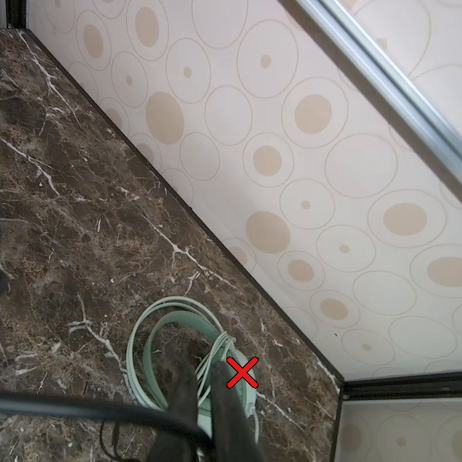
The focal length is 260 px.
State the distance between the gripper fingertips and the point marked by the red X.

33.8 cm

